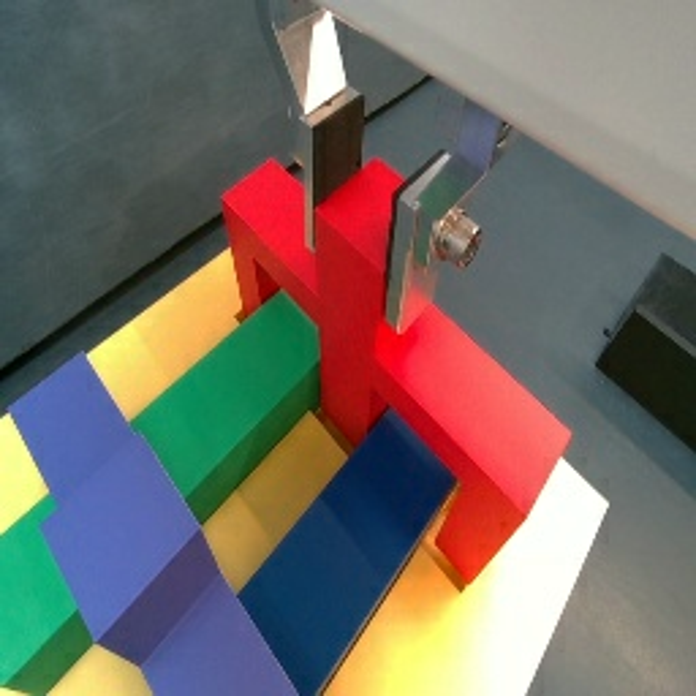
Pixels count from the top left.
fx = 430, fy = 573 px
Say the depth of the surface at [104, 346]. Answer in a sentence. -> The surface at [104, 346] appears at a camera distance of 22.5 centimeters.
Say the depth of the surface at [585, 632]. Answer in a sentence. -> The surface at [585, 632] appears at a camera distance of 23.1 centimeters.
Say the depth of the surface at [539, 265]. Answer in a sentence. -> The surface at [539, 265] appears at a camera distance of 36.5 centimeters.
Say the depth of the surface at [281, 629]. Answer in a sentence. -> The surface at [281, 629] appears at a camera distance of 14.5 centimeters.
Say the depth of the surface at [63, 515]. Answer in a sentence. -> The surface at [63, 515] appears at a camera distance of 11.0 centimeters.
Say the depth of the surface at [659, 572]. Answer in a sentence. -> The surface at [659, 572] appears at a camera distance of 24.9 centimeters.
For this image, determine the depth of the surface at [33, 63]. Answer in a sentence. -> The depth at the surface at [33, 63] is 27.0 centimeters.
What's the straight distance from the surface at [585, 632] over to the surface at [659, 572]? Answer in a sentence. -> The distance separating the surface at [585, 632] and the surface at [659, 572] is roughly 5.9 centimeters.
